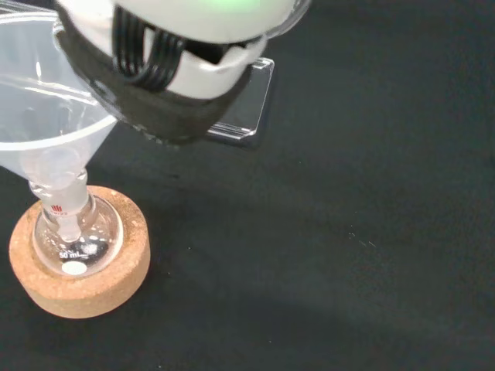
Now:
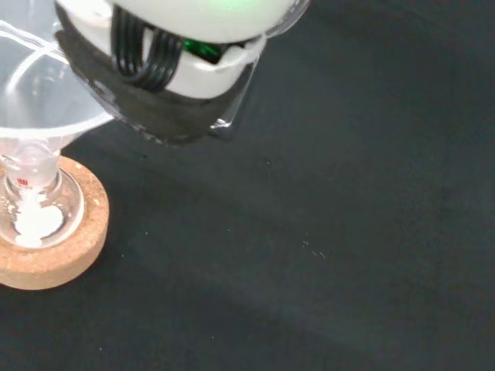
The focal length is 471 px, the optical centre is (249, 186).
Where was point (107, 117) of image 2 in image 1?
[111, 120]
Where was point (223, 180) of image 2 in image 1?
[256, 186]
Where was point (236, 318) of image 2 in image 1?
[290, 320]
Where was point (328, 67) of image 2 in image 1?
[347, 61]
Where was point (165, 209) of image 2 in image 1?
[203, 222]
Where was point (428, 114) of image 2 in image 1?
[460, 87]
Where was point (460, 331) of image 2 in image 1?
out of view
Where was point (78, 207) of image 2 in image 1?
[118, 231]
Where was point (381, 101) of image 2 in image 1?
[408, 83]
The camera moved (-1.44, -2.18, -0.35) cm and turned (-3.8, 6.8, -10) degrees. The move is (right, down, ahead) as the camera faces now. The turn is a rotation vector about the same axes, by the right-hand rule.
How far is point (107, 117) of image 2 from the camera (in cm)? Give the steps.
Match in image 1: (111, 120)
Lens distortion: small
With the camera's turn undone = (111, 120) rotated by (3.8, -6.8, 10) degrees = (63, 55)
Parallax in y = 55 - 117 = -62 px
Pixels from centre = 55 - 186 = -131 px
Depth = (focal length * move down - pixels from centre * move ahead) / parallax = (471 * (-2.18) - (-131) * (-0.35)) / (-62) = (-1026.78 - 45.85) / (-62) = -1072.63 / (-62) = 17.3 cm
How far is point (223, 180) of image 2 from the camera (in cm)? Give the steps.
Match in image 1: (256, 186)
Lens distortion: small
With the camera's turn undone = (256, 186) rotated by (3.8, -6.8, 10) degrees = (203, 151)
Parallax in y = 151 - 180 = -29 px
Pixels from centre = 151 - 186 = -35 px
Depth = (focal length * move down - pixels from centre * move ahead) / parallax = (471 * (-2.18) - (-35) * (-0.35)) / (-29) = (-1026.78 - 12.25) / (-29) = -1039.03 / (-29) = 35.8 cm
